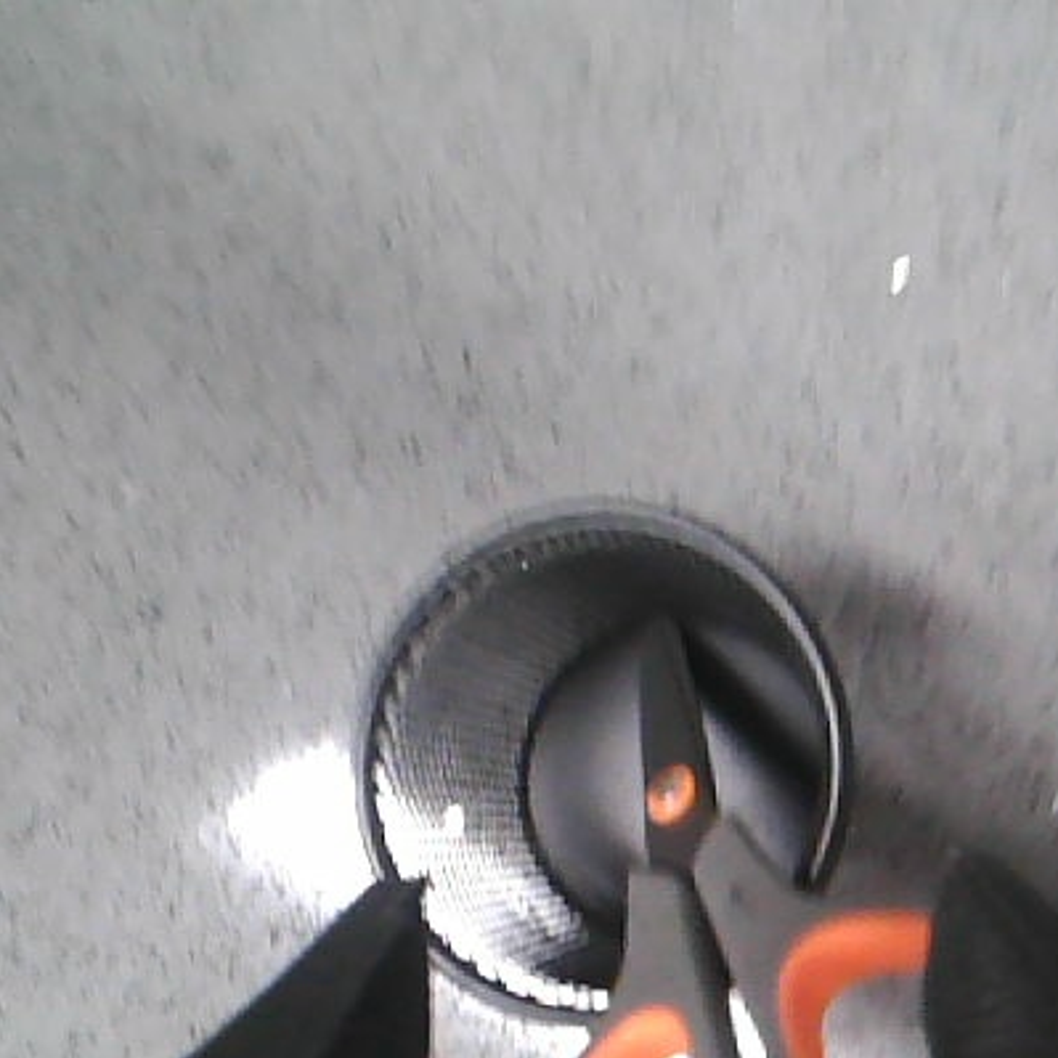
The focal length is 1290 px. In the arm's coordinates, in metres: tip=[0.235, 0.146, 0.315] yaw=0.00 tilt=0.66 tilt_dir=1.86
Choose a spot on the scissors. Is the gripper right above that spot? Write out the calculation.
Scissors: at (717, 926)
Where the gripper would land: (783, 958)
Error right in the image ≈ -0.011 m
Error up in the image ≈ 0.005 m
Image right, in the arm's axes = (cos(yaw), sin(yaw)) = (cos(0.00), sin(0.00)) = (1.000, 0.000)
Image up, in the arm's axes = (-sin(yaw), cos(yaw)) = (0.000, 1.000)
Move = error right × image right + error up × image up = -0.011 × (1.000, 0.000) + 0.005 × (0.000, 1.000) = (-0.011, 0.005) m
Goal = tip + move = (0.235, 0.146) + (-0.011, 0.005) = (0.224, 0.151) m
Distance to move = √((-0.011)² + 0.005²) = 0.012 m
Lined up (within 0.02 m)? 0.012 < 0.02, so yes
